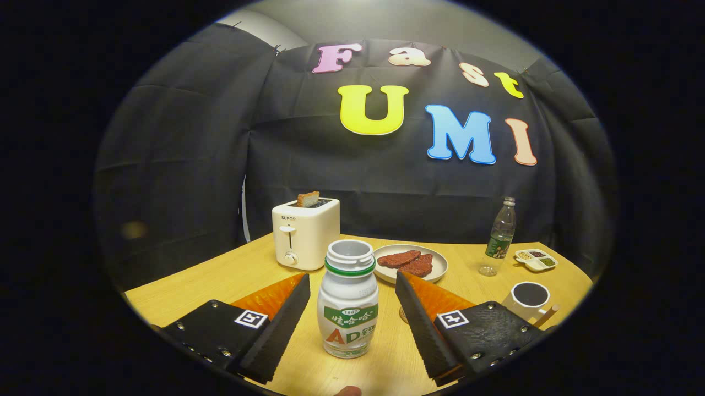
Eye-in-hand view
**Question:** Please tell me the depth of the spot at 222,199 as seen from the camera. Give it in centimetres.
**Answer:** The camera is 65.9 cm from the spot at 222,199.

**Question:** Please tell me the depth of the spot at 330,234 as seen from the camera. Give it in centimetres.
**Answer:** The camera is 45.6 cm from the spot at 330,234.

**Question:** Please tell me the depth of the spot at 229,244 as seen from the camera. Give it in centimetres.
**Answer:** The camera is 73.5 cm from the spot at 229,244.

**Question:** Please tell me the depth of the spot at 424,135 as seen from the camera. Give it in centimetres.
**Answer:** The camera is 66.2 cm from the spot at 424,135.

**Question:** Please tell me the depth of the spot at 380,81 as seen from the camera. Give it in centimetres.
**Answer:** The camera is 65.4 cm from the spot at 380,81.

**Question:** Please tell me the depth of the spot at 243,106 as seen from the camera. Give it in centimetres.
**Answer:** The camera is 61.9 cm from the spot at 243,106.

